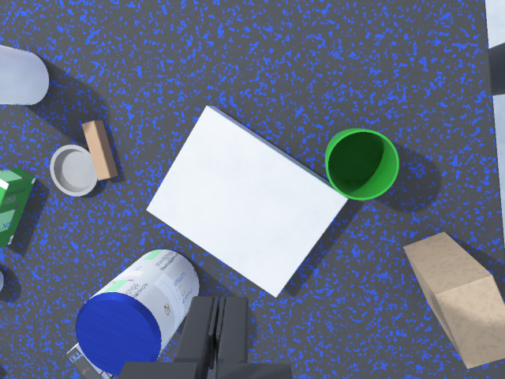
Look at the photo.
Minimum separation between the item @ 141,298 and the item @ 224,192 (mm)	30 mm
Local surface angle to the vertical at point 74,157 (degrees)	90°
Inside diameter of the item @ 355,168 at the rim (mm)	49 mm
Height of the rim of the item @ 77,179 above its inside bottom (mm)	8 mm
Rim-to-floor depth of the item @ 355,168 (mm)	69 mm
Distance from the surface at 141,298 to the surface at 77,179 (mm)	168 mm
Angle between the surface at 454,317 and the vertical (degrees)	90°
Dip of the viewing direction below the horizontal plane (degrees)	76°
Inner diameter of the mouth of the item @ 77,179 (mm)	45 mm
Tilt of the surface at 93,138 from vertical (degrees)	89°
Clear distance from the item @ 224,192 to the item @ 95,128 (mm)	50 mm
